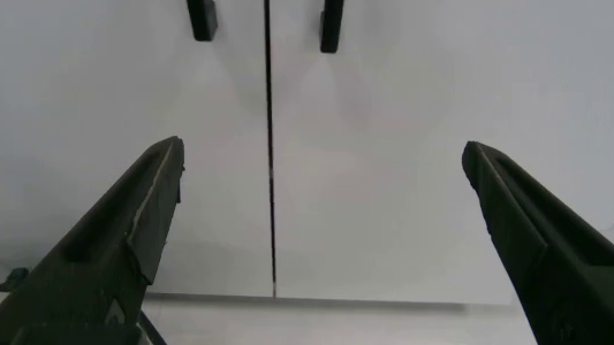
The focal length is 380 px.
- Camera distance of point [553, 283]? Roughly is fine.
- I'd estimate 8 cm.
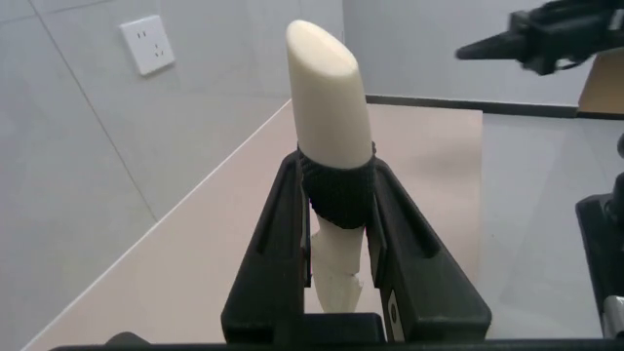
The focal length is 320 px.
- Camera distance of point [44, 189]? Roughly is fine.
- I'd estimate 49 cm.
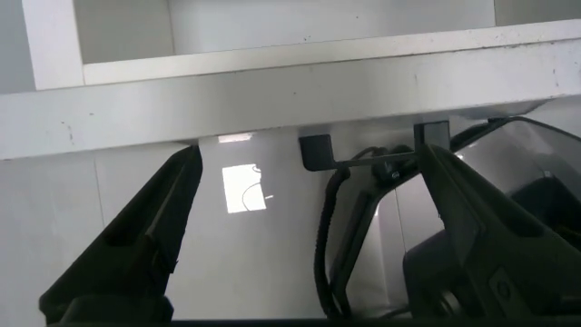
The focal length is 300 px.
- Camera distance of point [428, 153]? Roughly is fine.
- I'd estimate 12 cm.
